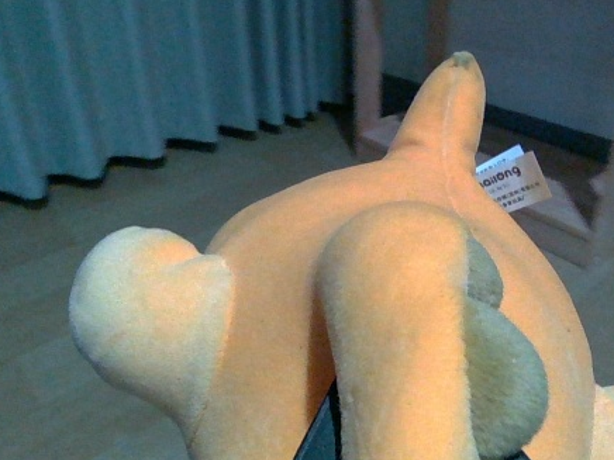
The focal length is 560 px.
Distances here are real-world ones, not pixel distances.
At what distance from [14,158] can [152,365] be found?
4.199 ft

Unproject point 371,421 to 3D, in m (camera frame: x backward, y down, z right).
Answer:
(-0.069, 0.024, 0.008)

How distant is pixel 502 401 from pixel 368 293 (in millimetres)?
24

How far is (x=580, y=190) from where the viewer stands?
1114 millimetres

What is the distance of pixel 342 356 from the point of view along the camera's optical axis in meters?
0.08

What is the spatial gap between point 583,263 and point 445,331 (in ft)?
3.46

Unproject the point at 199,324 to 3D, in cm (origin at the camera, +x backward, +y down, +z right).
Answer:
(-14.3, 2.4, -2.7)

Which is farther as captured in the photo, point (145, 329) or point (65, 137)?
point (65, 137)

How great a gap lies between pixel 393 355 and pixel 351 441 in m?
0.01

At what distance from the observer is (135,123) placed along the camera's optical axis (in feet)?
4.47

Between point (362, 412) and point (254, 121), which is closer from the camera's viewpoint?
point (362, 412)

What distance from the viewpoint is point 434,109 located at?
213mm

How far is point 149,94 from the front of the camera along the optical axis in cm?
133.4

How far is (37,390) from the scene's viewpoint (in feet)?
2.70

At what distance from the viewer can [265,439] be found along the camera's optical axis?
0.12 metres

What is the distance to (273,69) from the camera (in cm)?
146.9
